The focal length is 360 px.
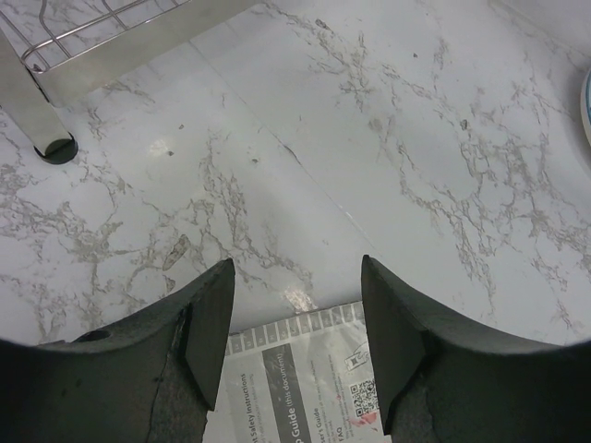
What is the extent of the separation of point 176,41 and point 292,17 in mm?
137

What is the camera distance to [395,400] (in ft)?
0.309

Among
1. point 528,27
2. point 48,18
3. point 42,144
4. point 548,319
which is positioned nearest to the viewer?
point 42,144

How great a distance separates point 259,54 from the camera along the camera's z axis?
0.982ft

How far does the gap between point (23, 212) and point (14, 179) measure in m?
0.023

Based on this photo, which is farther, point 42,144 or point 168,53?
point 168,53

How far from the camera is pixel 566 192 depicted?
1.172ft

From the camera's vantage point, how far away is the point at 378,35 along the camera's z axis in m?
0.342

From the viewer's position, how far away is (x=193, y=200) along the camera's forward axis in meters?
0.253

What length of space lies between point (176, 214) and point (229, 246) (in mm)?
42

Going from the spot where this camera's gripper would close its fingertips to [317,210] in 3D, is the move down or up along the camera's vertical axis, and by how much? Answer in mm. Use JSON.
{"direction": "up", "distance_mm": 28}

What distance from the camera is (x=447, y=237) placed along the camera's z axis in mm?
303

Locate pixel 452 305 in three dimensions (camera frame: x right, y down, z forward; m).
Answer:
(0.121, 0.066, 0.288)

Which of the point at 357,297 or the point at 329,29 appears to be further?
the point at 329,29

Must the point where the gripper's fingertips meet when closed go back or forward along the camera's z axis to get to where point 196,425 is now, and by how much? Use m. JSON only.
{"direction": "back", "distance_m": 0.055}

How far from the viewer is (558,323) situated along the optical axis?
12.29 inches

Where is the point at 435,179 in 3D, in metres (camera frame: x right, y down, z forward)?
(0.118, -0.038, 0.316)

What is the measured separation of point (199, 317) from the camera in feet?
0.316

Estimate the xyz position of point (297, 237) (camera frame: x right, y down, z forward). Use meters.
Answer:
(-0.002, 0.011, 0.267)

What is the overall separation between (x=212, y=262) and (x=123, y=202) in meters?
0.071

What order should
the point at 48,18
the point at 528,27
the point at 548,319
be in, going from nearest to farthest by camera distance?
the point at 48,18
the point at 548,319
the point at 528,27

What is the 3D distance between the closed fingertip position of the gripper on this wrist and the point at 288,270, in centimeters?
11.0

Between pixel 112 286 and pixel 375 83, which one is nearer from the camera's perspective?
pixel 112 286

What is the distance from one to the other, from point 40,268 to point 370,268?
0.201 meters

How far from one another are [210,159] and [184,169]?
2.0cm

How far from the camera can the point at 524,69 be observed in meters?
0.388

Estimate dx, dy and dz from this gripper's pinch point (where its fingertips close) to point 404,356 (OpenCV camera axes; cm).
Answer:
(2.6, 1.4, -6.3)
